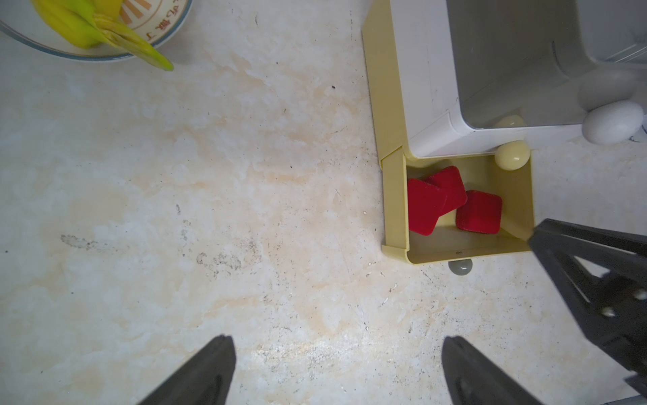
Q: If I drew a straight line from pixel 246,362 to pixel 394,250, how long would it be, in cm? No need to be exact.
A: They're about 21 centimeters apart.
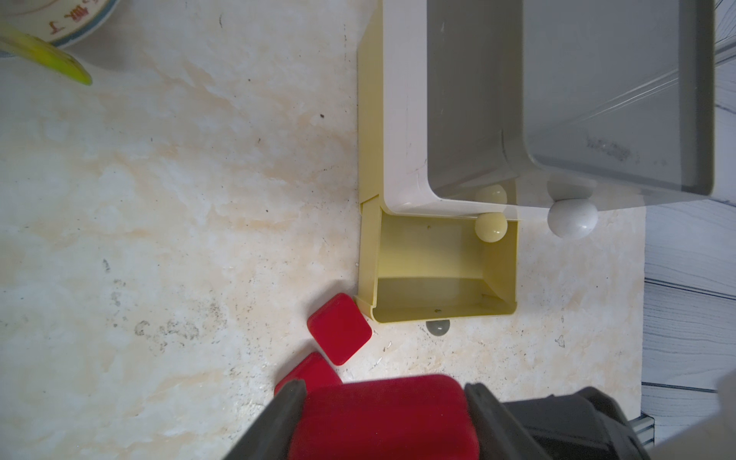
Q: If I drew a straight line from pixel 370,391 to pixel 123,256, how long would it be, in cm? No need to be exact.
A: They're about 26 centimeters apart.
